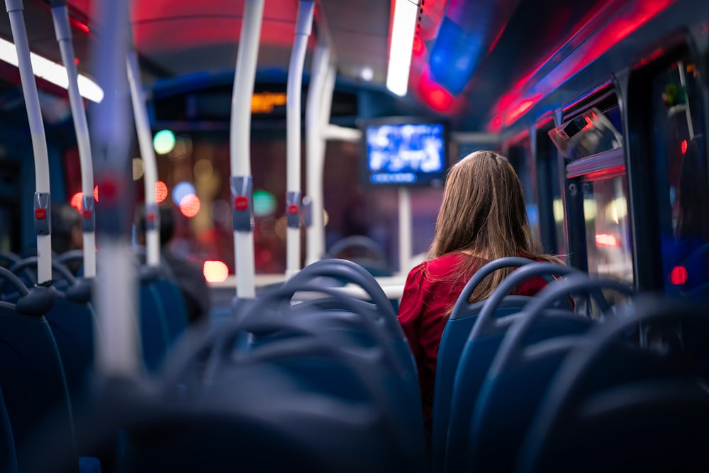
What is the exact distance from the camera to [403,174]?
5.89 m

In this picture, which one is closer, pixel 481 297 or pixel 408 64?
pixel 481 297

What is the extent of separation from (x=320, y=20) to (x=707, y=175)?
142 inches

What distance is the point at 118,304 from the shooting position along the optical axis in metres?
1.05

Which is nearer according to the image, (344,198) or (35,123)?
(35,123)

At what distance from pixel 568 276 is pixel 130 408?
3.64 ft

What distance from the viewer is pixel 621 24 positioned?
217 cm

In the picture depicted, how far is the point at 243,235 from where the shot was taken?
3.07 meters

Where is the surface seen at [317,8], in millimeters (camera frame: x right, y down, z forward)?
(-264, -1648, 4484)

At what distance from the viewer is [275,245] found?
8695 millimetres

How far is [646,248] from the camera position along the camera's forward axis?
2215 millimetres

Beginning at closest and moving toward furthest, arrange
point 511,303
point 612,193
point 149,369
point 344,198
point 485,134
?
point 511,303 < point 612,193 < point 149,369 < point 485,134 < point 344,198

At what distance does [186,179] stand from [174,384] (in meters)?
7.24

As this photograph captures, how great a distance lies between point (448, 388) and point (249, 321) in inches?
37.8

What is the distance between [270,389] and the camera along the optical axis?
3.19 ft

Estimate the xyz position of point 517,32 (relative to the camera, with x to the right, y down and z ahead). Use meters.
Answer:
(0.84, -1.05, 3.20)

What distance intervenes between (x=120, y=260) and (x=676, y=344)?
183cm

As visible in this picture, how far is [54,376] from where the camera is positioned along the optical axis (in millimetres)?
2361

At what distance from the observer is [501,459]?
3.62ft

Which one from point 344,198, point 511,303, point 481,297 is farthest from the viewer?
point 344,198

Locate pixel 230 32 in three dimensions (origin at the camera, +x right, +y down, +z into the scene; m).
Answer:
(-1.16, -1.92, 5.81)

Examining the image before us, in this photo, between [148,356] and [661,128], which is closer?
[661,128]

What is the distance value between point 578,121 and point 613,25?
541 millimetres
